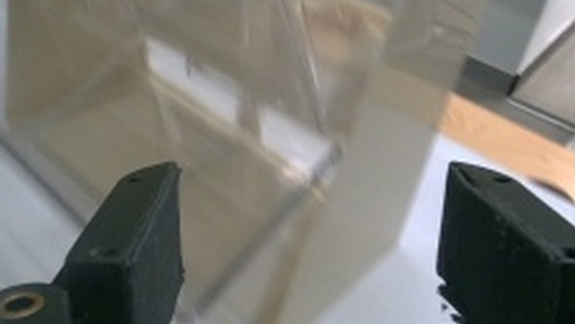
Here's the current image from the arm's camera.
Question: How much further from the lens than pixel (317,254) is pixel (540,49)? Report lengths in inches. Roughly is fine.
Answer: 64 in

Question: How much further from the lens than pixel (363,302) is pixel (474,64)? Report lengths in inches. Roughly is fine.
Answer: 60 in

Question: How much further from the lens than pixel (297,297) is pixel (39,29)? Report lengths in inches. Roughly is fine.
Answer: 3 in

